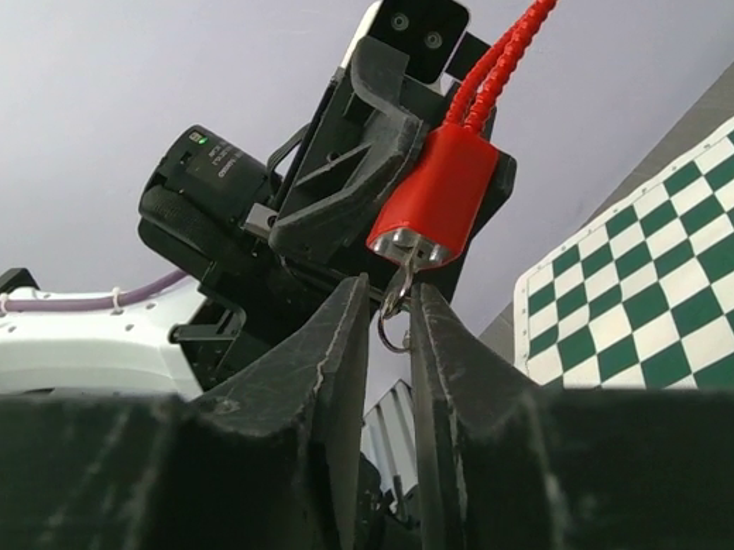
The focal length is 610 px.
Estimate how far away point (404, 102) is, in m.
0.26
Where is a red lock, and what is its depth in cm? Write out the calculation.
Position in the image: (424, 226)
Endpoints: (404, 265), (471, 132)
Span in pixels = √((471 - 404)² + (265 - 132)²) = 149 px
Actual span ≈ 3.8 cm
Distance = focal length · actual span / span in pixels = 610 · 3.8 / 149 = 15.6 cm
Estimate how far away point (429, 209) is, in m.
0.14
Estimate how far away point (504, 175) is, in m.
0.16
